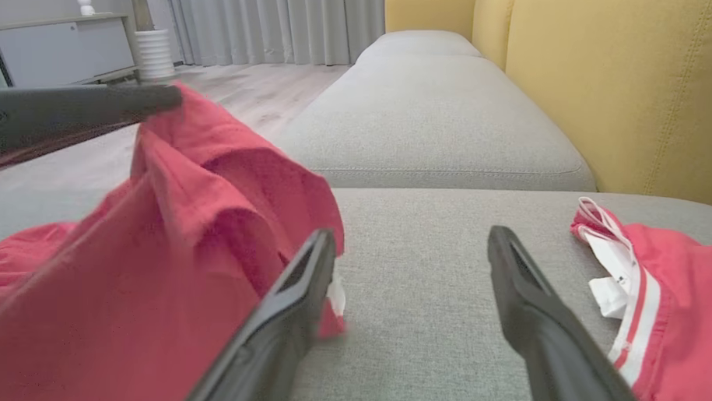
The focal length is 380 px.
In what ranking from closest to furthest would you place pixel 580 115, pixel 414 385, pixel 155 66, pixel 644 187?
pixel 414 385, pixel 644 187, pixel 580 115, pixel 155 66

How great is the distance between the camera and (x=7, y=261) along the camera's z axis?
27.2cm

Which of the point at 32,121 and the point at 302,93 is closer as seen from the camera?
the point at 32,121

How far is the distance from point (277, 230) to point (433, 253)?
140 millimetres

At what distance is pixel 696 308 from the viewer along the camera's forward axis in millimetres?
189

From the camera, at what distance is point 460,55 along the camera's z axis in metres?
1.414

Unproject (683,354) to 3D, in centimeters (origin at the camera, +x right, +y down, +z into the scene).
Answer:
(17.0, 8.0, 17.4)

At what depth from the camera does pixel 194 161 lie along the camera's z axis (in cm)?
18.1

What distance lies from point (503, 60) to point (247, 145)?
5.168ft

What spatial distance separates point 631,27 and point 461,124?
0.939 feet

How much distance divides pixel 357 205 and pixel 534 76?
0.877m

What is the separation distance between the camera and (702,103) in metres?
0.420

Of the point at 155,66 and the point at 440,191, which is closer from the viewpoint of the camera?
the point at 440,191

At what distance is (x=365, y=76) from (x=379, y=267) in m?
0.870

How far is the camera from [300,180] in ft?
0.695

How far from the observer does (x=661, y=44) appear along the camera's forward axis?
446 millimetres

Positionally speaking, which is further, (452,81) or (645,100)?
(452,81)

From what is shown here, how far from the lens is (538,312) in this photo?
0.238ft

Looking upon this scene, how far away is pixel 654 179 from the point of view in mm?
486

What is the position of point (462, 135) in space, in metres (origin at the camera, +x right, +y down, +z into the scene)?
(0.176, -0.107, 0.619)

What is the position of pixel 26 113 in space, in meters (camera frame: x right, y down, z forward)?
(-0.109, -0.029, 0.139)

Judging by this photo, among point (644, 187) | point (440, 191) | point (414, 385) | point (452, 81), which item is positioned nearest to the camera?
point (414, 385)

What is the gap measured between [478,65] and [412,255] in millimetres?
1080
